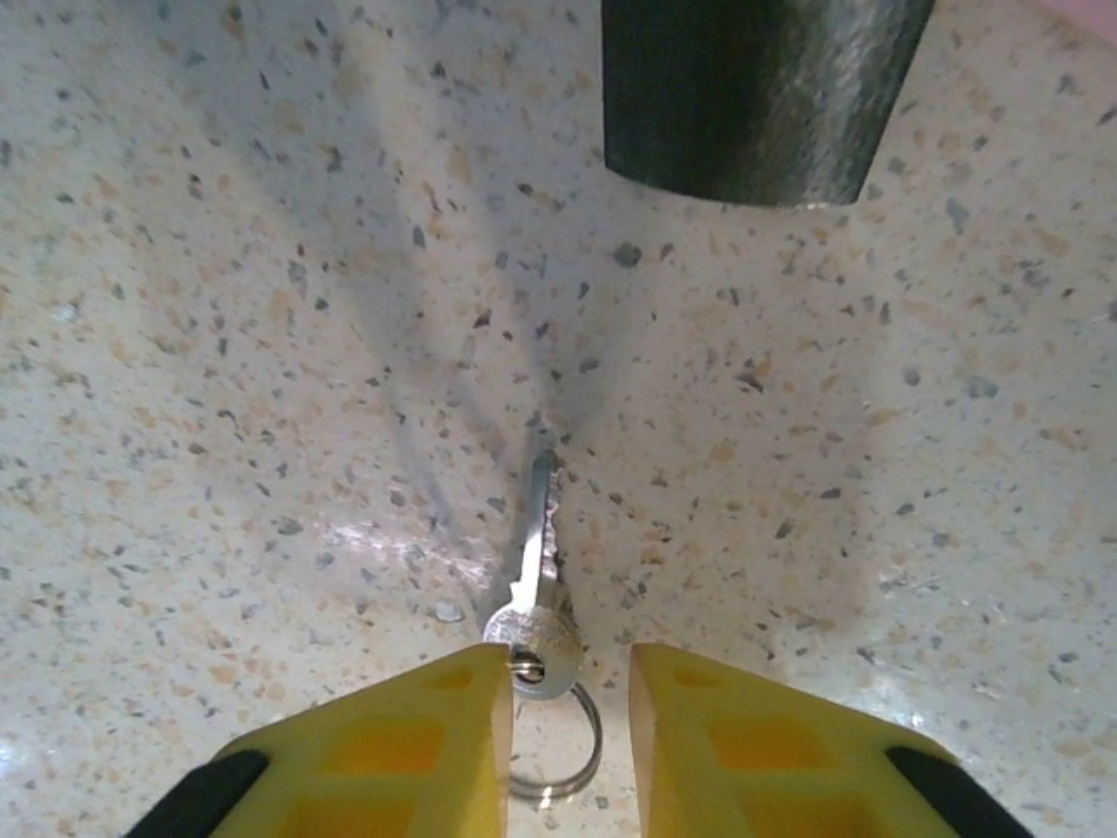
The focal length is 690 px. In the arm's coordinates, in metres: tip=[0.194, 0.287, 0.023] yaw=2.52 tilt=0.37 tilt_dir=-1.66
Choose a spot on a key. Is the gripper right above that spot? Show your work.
Key: pixel (529, 585)
Going straight down, the gripper lands at: (586, 638)
Error right in the picture ≈ -0.009 m
Error up in the picture ≈ 0.008 m
Picture right, in the arm's axes = (cos(yaw), sin(yaw)) = (cos(2.52), sin(2.52)) = (-0.813, 0.582)
Picture up, in the arm's axes = (-sin(yaw), cos(yaw)) = (-0.582, -0.813)
Move = error right · picture right + error up · picture up = -0.009 · (-0.813, 0.582) + 0.008 · (-0.582, -0.813) = (0.003, -0.012) m
New position = tip + move = (0.194, 0.287) + (0.003, -0.012) = (0.197, 0.275) m
Distance to move = √(0.003² + (-0.012)²) = 0.012 m
Lined up (within 0.02 m)? 0.012 < 0.02, so yes
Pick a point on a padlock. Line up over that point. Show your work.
Padlock: pixel (761, 96)
Going straight down, the gripper lands at: (586, 638)
Error right in the picture ≈ 0.022 m
Error up in the picture ≈ 0.071 m
Picture right, in the arm's axes = (cos(yaw), sin(yaw)) = (cos(2.52), sin(2.52)) = (-0.813, 0.582)
Picture up, in the arm's axes = (-sin(yaw), cos(yaw)) = (-0.582, -0.813)
Move = error right · picture right + error up · picture up = 0.022 · (-0.813, 0.582) + 0.071 · (-0.582, -0.813) = (-0.059, -0.045) m
New position = tip + move = (0.194, 0.287) + (-0.059, -0.045) = (0.135, 0.242) m
Distance to move = √((-0.059)² + (-0.045)²) = 0.074 m
Lined up before the move (within 0.02 m)? 0.074 ≥ 0.02, so no
